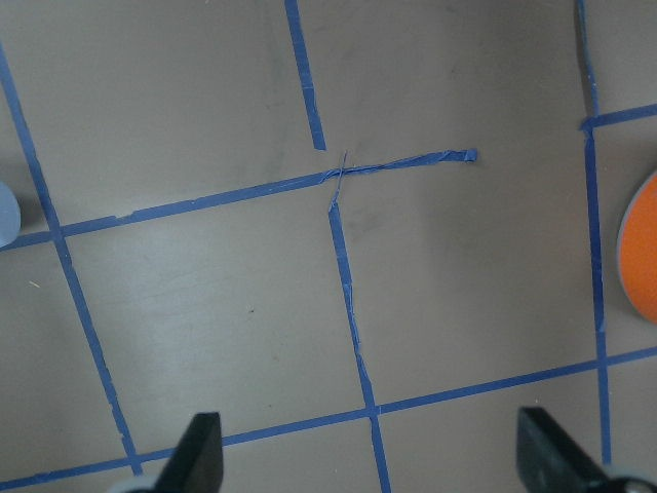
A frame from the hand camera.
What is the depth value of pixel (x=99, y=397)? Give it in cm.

45.9cm

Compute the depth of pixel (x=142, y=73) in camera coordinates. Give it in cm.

39.8cm

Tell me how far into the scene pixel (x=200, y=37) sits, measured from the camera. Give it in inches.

15.5in

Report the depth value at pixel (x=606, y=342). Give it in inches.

18.4in

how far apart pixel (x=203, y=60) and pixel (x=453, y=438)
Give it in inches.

16.9in

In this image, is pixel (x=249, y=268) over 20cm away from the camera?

yes

